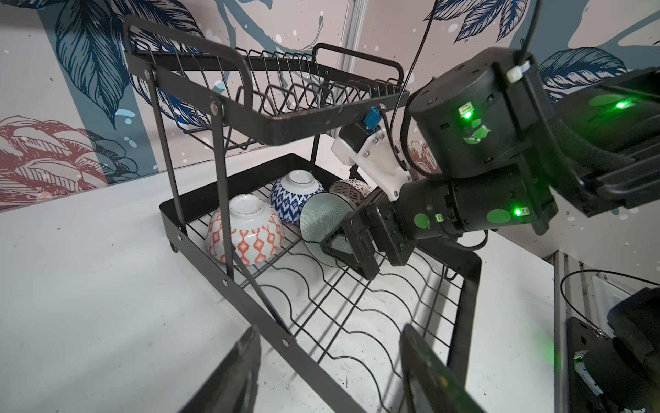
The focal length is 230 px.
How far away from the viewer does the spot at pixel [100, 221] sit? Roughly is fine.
365 mm
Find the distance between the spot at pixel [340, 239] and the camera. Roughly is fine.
252 mm
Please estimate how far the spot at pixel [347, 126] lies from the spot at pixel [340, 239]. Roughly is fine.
111 mm
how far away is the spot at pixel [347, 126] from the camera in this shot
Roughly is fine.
239 mm
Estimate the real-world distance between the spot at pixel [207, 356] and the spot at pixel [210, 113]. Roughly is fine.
245 mm
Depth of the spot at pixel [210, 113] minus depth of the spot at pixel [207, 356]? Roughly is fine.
-88 mm
